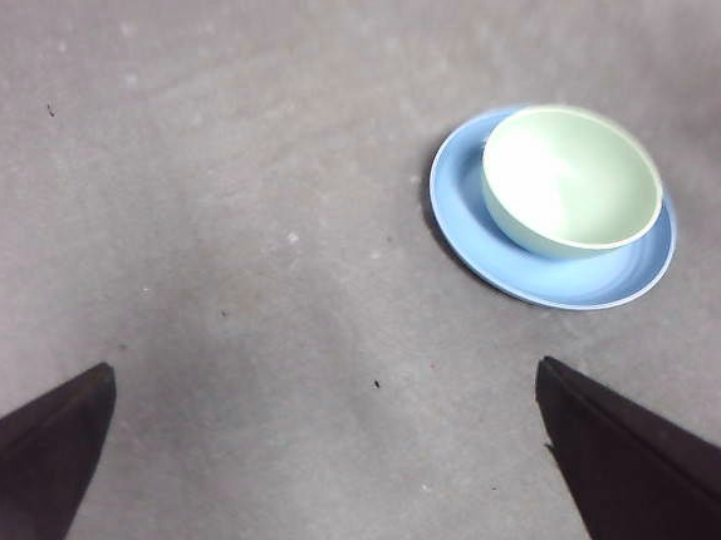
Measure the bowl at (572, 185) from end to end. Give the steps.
Actual size ≈ 13.7 cm
Edges: (482, 181), (661, 181)
Size in pixels = 661 - 482 = 179 px
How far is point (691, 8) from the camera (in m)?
0.654
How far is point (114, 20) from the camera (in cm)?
58.2
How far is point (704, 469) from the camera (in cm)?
7.7
